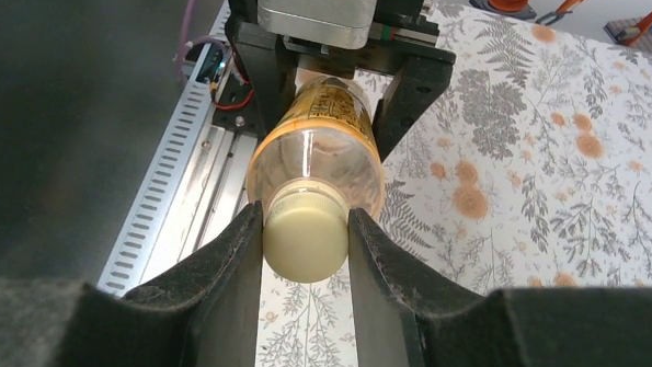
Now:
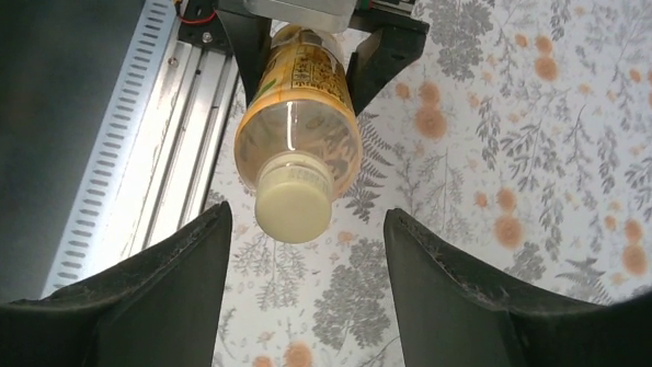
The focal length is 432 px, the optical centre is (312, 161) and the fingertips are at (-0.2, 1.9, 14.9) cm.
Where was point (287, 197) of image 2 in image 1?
[300, 223]
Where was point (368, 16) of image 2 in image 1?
[390, 47]
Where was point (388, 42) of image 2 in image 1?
[412, 72]
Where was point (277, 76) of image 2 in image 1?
[296, 111]
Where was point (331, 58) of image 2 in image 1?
[355, 100]
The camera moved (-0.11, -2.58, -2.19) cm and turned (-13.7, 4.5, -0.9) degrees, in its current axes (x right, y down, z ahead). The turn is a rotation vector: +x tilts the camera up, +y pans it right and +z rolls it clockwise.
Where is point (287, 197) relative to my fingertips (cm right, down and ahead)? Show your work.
Same point in image 1: (300, 223)
Lens distortion: small
With the camera's turn undone = (300, 223) rotated by (13.7, -4.5, 0.9) degrees = (266, 119)
Shift in y = 119 - 197 = -78 px
Pixels from centre = 119 - 161 = -42 px
Depth = (focal length · move down - pixels from centre · move ahead) / shift = (432 · (-2.58) - (-42) · (-2.19)) / (-78) = (-1114.56 - 91.98) / (-78) = -1206.54 / (-78) = 15.5 cm
Right of the camera = (x - centre x) · depth / focal length = (287 - 312) · 15.5 / 432 = -0.9 cm
Down from the camera = (y - centre y) · depth / focal length = (197 - 161) · 15.5 / 432 = 1.3 cm
From the fingertips = (right, down, depth) - fingertips = (-0.9, 1.3, 15.5) - (-0.2, 1.9, 14.9) = (-0.7, -0.6, 0.6) cm
Between the fingers? maybe
